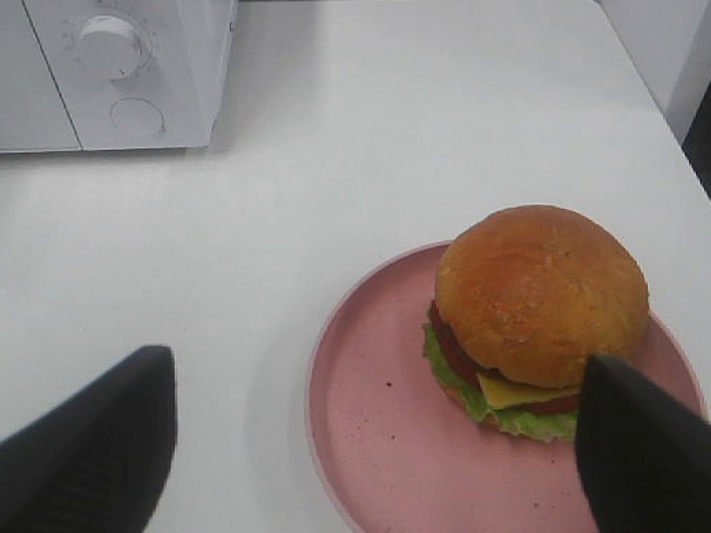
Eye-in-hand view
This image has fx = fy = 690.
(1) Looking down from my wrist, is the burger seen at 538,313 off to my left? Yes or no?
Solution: No
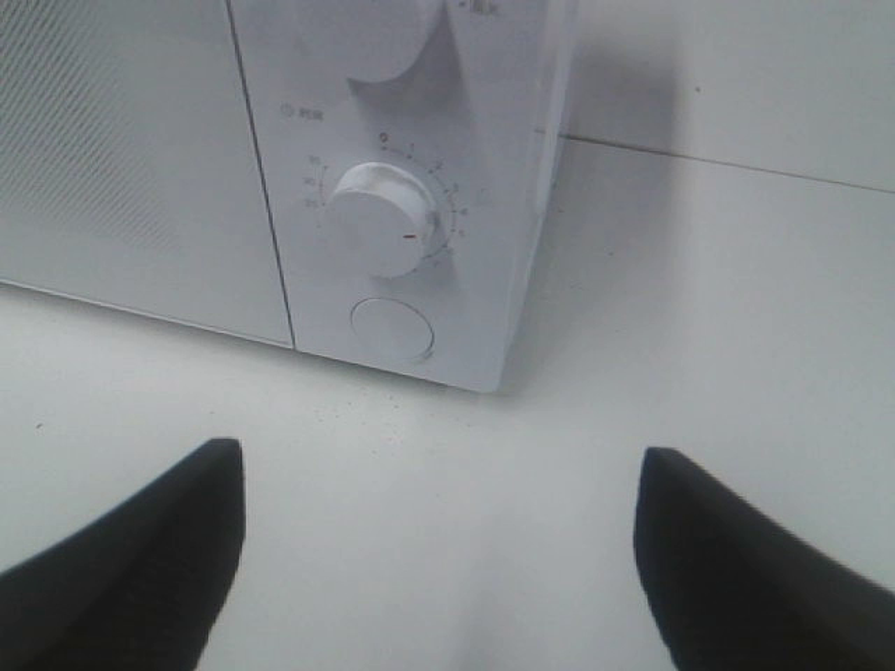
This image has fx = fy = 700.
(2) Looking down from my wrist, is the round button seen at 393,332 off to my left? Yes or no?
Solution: Yes
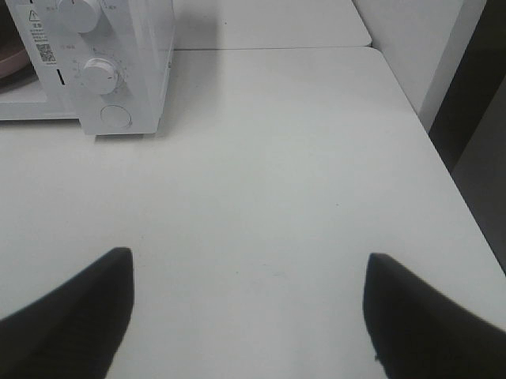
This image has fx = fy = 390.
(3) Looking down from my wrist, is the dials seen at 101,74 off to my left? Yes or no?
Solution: Yes
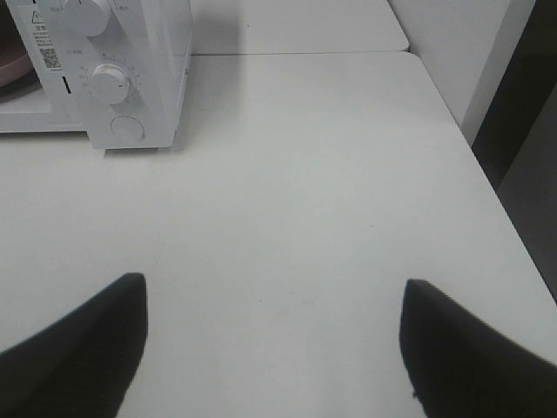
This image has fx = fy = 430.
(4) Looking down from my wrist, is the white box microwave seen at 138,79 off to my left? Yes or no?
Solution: Yes
